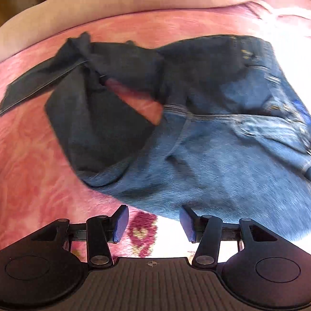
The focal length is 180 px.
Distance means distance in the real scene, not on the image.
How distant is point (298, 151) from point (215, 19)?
55.5cm

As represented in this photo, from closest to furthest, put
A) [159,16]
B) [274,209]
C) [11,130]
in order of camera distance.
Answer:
[274,209] < [11,130] < [159,16]

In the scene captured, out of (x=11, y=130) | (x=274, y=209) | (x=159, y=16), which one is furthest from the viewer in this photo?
(x=159, y=16)

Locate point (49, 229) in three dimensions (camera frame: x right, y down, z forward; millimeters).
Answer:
(-52, 36, 71)

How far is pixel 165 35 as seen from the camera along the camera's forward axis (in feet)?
1.466

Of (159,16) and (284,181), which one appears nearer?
(284,181)

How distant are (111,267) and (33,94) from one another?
48.8 centimetres

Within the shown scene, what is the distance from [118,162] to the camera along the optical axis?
254 millimetres

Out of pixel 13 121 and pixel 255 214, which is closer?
pixel 255 214

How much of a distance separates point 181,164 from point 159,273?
0.203m

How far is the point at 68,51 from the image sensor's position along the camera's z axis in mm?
377

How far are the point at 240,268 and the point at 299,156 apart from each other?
295 millimetres

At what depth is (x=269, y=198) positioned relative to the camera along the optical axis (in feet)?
0.697

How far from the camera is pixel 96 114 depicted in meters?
0.304

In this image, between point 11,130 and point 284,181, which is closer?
point 284,181

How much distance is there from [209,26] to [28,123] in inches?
24.19

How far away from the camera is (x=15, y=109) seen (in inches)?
14.48

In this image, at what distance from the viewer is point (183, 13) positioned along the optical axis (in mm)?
510

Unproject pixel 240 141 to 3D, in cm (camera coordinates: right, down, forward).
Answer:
(13.2, -2.3, 25.5)

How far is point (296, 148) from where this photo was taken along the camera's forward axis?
24.0 centimetres

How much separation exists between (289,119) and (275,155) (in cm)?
9.7

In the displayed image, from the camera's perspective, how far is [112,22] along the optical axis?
0.516m

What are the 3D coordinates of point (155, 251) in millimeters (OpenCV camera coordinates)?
(2, 122, 204)
